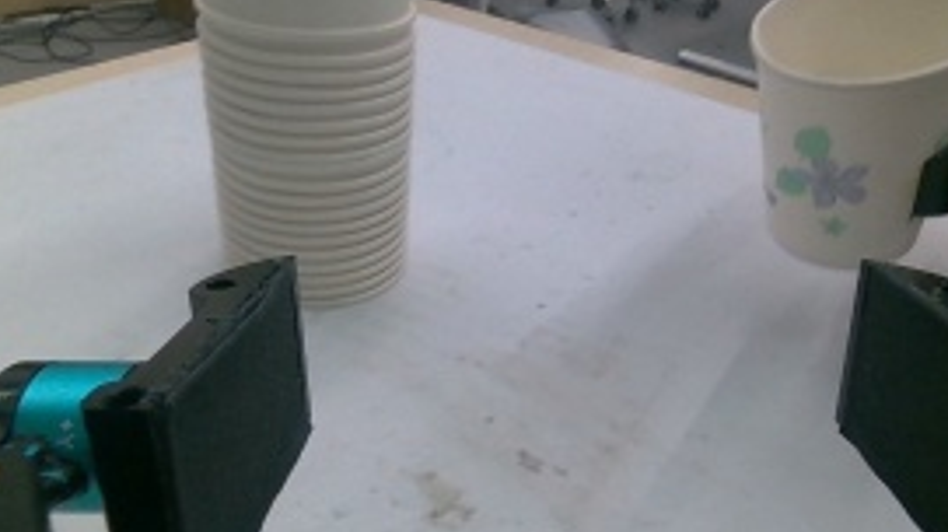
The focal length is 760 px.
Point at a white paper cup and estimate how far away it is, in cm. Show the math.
Position in the image: (876, 40)
Opposite edges: (756, 59), (946, 141)
Size in pixels = √((946 - 756)² + (141 - 59)²) = 207 px
Physical size ≈ 6.2 cm
Depth = focal length × physical size / size in pixels = 760 × 6.2 / 207 = 22.8 cm
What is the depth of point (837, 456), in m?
0.252
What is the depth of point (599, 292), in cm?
31.6
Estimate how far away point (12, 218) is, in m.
0.308
